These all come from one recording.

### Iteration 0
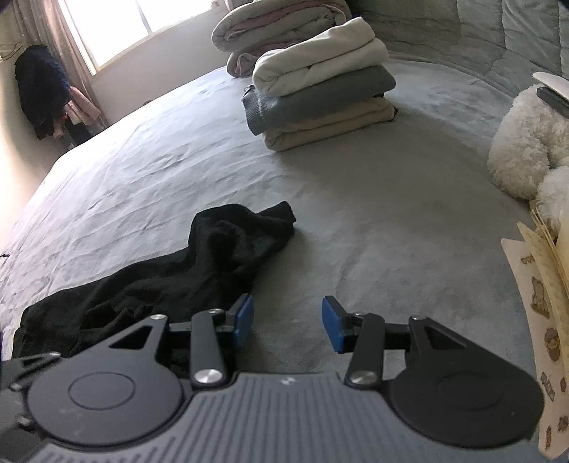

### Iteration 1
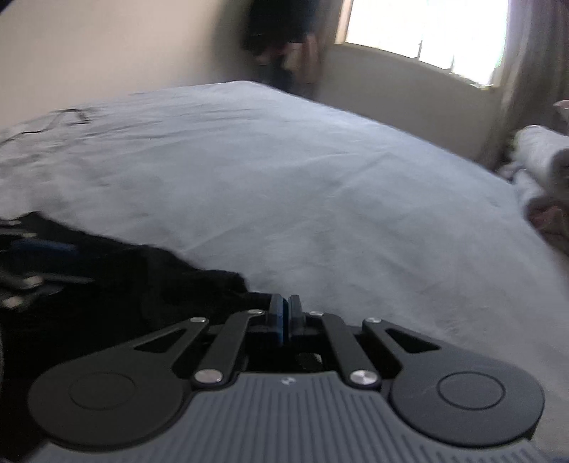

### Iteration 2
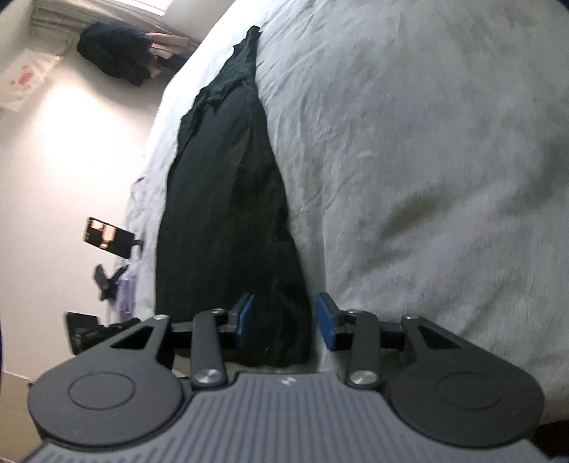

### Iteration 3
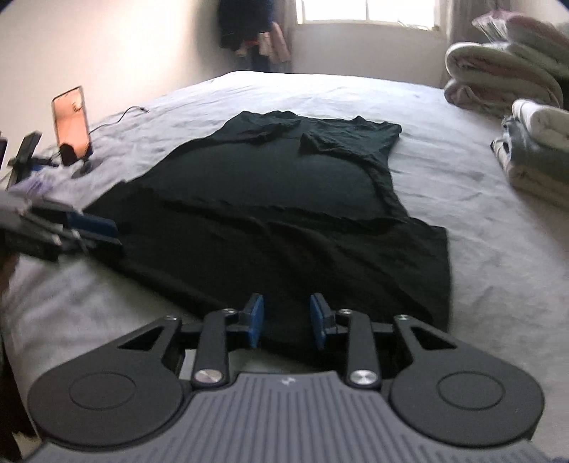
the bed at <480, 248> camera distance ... 18.3 centimeters
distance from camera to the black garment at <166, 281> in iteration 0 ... 20.4 centimeters
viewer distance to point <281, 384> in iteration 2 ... 5.3 centimeters
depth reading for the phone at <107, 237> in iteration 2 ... 60.4 centimeters
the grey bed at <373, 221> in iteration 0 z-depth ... 23.0 centimeters
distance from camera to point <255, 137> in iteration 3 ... 40.2 centimeters
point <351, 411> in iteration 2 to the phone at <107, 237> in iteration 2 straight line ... 75.5 centimeters
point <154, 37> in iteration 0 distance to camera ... 162.5 centimeters
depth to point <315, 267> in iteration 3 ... 17.9 centimeters
